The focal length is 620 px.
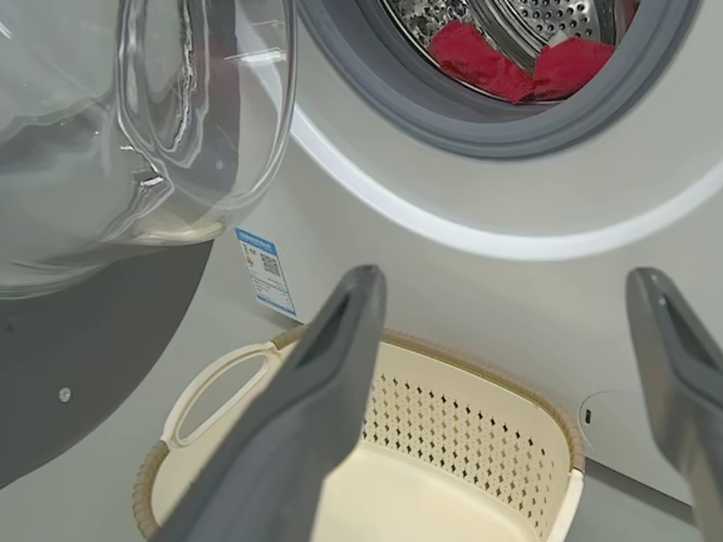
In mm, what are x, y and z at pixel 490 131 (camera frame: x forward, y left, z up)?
(424, -91, 99)

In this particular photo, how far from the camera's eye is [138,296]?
0.363 m

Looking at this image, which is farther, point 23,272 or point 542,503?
point 542,503

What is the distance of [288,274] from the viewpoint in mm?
676

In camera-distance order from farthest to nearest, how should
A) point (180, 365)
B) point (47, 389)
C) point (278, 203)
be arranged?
1. point (180, 365)
2. point (278, 203)
3. point (47, 389)

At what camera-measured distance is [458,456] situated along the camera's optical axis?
0.545 m

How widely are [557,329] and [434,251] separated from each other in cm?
11.9

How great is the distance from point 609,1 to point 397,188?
1.122 ft

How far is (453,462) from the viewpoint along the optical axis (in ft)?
1.809

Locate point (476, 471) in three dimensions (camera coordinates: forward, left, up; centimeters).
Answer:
(53.6, -10.1, -17.4)

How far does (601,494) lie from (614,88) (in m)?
0.371

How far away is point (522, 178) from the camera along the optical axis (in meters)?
0.431

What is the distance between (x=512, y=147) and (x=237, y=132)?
191mm

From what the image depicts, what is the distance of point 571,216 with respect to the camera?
1.365 feet

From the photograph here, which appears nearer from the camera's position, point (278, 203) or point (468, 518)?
point (468, 518)

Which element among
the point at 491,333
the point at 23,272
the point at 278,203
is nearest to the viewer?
the point at 23,272

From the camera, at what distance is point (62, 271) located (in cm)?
28.8

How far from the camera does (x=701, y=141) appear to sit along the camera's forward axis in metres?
0.324

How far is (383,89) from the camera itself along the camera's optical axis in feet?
1.576

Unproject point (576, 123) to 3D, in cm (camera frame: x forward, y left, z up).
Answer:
(37.2, -13.7, 9.4)

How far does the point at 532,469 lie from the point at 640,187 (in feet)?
0.802

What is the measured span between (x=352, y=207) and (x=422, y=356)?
0.143 metres

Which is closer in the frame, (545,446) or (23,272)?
(23,272)
